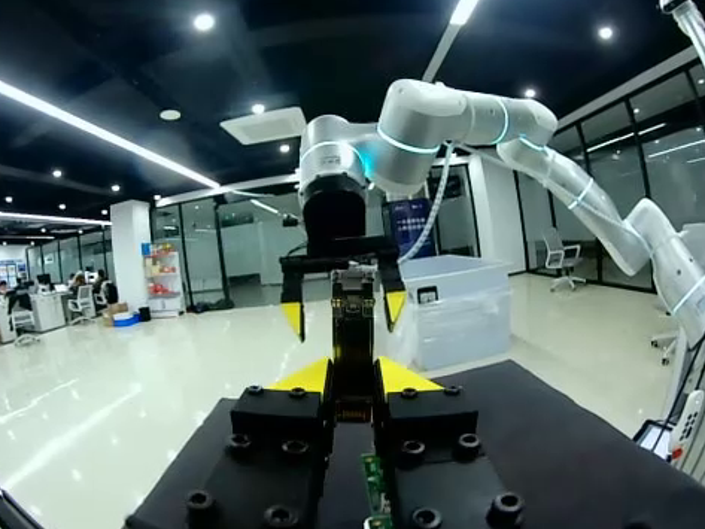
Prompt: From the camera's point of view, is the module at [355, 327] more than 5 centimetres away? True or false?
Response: true

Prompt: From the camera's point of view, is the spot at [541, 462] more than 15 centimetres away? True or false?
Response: true

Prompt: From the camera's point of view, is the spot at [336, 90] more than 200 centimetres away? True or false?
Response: true

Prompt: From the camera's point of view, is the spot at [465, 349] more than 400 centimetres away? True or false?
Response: false

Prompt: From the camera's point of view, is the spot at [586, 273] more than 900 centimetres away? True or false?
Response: false

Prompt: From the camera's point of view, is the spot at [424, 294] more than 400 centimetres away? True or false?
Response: false

